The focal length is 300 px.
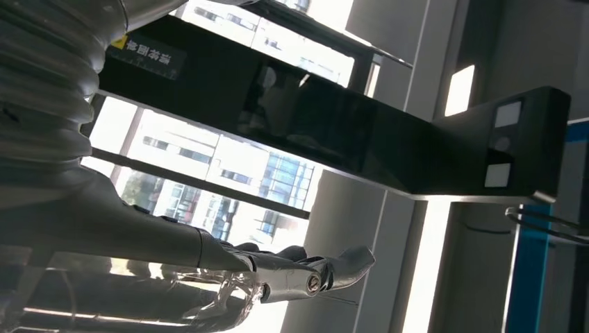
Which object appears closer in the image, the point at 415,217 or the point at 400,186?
the point at 400,186

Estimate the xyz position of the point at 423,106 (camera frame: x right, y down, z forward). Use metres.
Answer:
(1.419, -0.698, 3.267)

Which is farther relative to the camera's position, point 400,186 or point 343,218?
point 343,218

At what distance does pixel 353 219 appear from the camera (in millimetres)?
3011

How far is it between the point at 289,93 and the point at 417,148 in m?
0.265

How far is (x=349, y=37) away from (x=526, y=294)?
251.7 centimetres

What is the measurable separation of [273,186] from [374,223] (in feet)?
3.695

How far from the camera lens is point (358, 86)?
9.982ft

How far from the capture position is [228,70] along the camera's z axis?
45.6 cm

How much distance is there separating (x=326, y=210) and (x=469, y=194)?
2.517 meters

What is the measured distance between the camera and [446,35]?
3360 millimetres

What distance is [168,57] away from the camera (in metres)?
0.429

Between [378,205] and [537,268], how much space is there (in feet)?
5.608

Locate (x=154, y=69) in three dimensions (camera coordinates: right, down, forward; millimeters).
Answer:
(-199, -144, 424)

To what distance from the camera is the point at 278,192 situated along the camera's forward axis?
2.802m

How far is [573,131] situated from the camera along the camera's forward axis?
1.464m

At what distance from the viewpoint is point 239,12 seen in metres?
2.694

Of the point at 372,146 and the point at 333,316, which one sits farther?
the point at 333,316

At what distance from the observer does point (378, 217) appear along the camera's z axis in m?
3.094

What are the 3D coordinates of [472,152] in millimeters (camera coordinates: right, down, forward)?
(278, -27, 462)

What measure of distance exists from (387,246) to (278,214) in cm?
111.7
